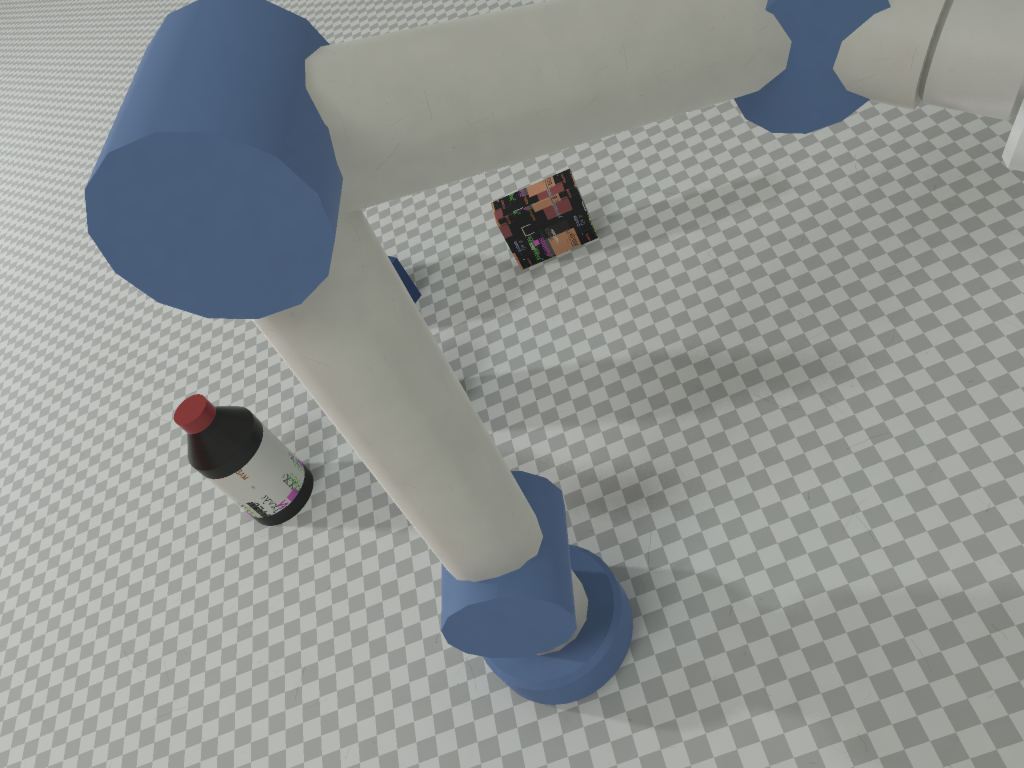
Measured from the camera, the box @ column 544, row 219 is 82.5 centimetres away.
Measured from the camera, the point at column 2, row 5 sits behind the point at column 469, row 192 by 125.3 centimetres.
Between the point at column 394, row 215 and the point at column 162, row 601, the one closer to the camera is the point at column 162, row 601.
